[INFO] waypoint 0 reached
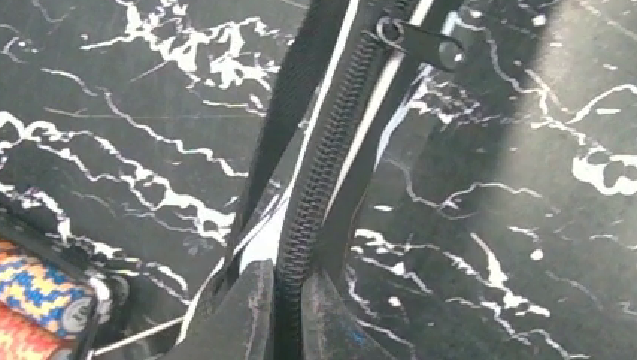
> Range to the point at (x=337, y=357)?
8.9 cm
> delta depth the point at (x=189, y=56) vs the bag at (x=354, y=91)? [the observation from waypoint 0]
30.5 cm
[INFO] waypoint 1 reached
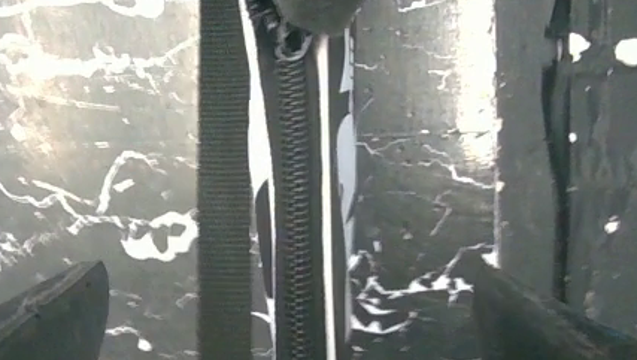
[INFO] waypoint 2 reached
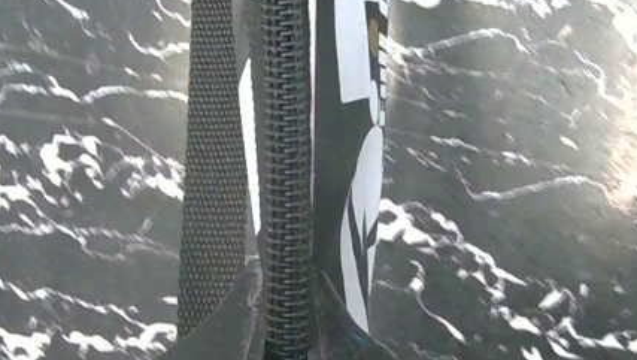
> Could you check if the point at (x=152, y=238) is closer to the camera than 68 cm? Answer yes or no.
Yes
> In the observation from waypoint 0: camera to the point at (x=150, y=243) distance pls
46.3 cm
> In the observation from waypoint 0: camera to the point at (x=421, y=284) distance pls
40.5 cm
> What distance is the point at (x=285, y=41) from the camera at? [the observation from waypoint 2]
10.5 cm
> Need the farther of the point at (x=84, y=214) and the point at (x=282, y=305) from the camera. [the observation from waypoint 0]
The point at (x=84, y=214)
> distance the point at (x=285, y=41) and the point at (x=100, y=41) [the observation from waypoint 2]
31.7 cm
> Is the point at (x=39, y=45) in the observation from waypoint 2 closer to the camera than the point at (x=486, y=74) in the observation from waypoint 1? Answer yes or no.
No
